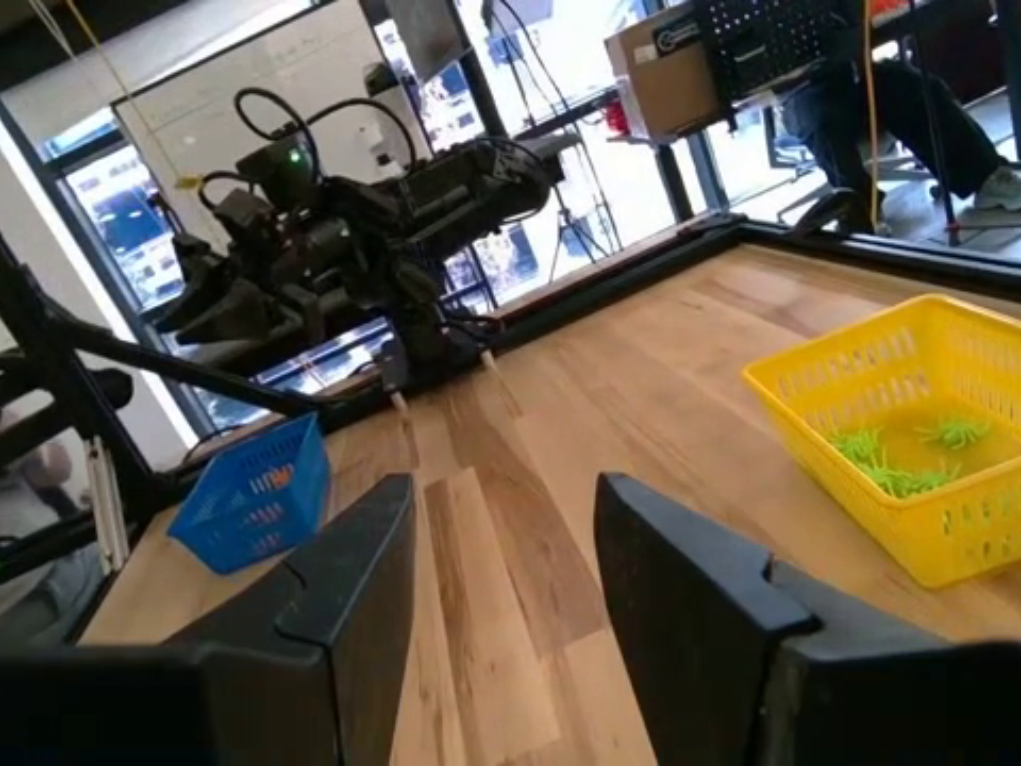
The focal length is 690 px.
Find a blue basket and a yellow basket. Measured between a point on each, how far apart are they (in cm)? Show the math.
Blue basket: at (254, 507), depth ≈ 53.2 cm
Yellow basket: at (939, 360), depth ≈ 37.3 cm
Offset across the image ≈ 43.1 cm
Depth offset = 53.2 - 37.3 = 15.9 cm
Straight-line distance = √(offset across the image² + depth offset²) = √(43.1² + 15.9²) = 45.9 cm
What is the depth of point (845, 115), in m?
2.63
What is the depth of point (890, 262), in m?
0.55
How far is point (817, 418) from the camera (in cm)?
38.8
